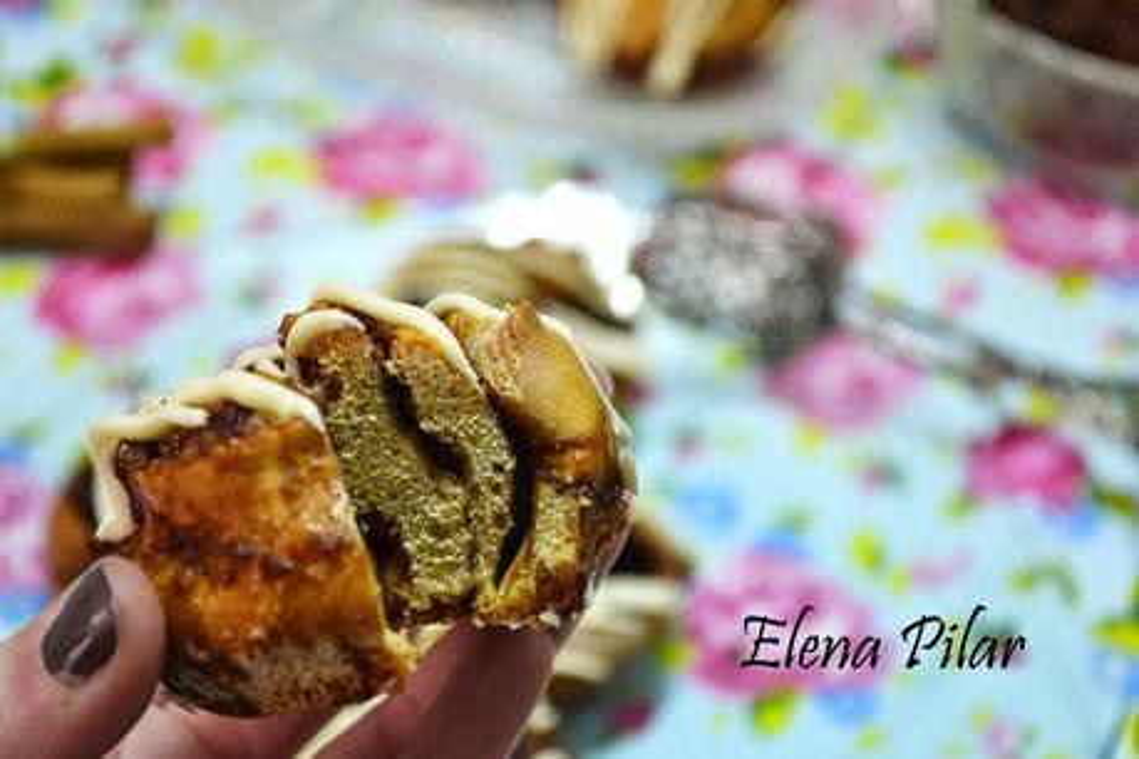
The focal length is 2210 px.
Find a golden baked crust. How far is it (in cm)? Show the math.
Pixel: (361, 497)
Opposite edges: (142, 566), (614, 417)
Size in the image = √((614 − 142)² + (566 − 417)²) = 495 px
True size ≈ 5.8 cm
Depth = focal length × true size ÷ size in the image = 2210 × 5.8 ÷ 495 = 25.9 cm
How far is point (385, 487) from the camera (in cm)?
26.0
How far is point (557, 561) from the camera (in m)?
0.260
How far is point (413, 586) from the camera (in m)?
0.259
